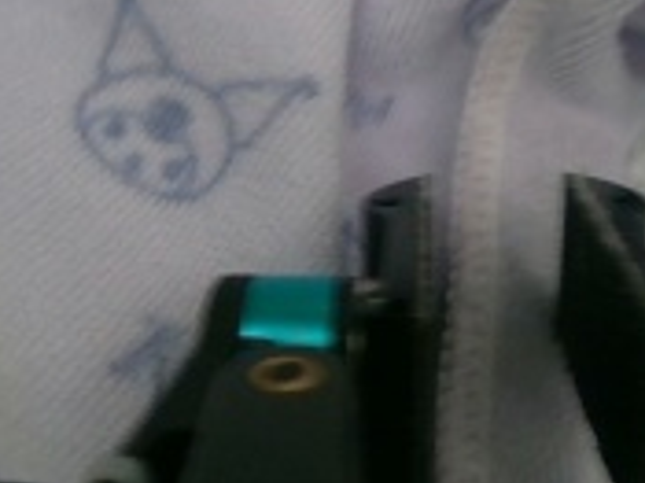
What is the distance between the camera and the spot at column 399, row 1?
About 114 millimetres
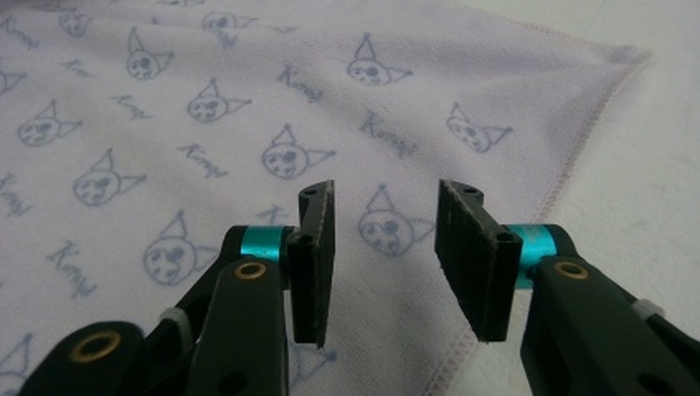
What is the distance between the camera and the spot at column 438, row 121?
About 163 millimetres
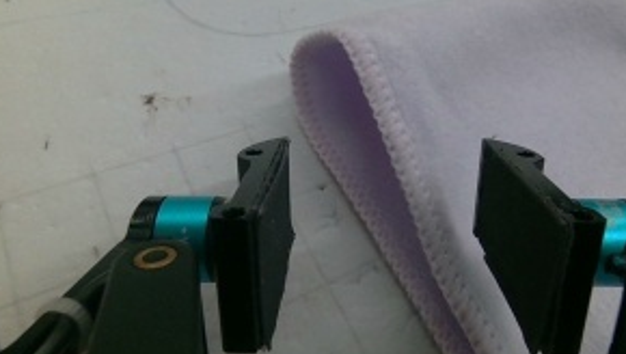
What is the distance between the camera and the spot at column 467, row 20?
About 157 millimetres
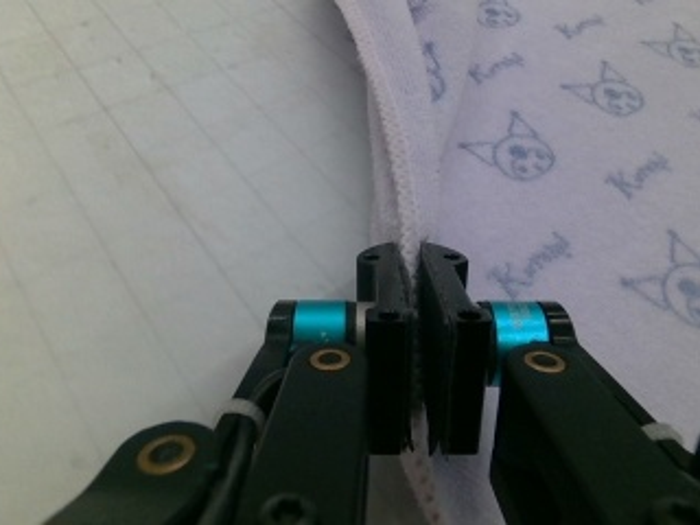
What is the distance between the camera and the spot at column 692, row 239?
About 132 millimetres
